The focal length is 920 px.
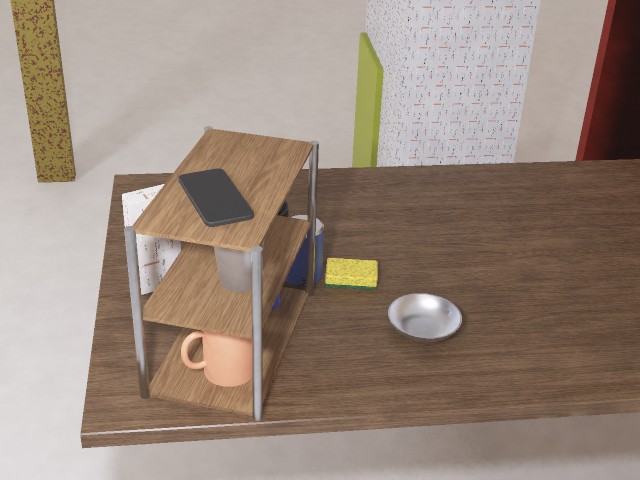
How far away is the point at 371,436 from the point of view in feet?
7.373

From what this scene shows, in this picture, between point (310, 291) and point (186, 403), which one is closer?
point (186, 403)

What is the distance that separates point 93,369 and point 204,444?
0.819m

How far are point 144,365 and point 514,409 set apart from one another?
0.564m

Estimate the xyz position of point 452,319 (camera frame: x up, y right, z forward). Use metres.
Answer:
(-0.135, 0.225, 1.557)

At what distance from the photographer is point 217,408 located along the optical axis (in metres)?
1.376

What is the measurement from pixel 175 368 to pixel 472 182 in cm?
85.2

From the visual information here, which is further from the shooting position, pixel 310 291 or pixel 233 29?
pixel 233 29

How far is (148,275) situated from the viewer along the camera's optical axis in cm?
159.9

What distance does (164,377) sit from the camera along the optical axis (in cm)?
142.4

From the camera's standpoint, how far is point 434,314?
5.188ft

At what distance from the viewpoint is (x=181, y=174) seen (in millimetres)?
1367

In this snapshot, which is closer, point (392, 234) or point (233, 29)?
point (392, 234)

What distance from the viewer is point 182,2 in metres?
4.922

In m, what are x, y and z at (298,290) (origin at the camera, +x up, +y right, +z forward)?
(-0.090, -0.038, 1.629)

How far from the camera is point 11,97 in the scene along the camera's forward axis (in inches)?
150.92

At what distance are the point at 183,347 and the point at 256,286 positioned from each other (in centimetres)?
21.5
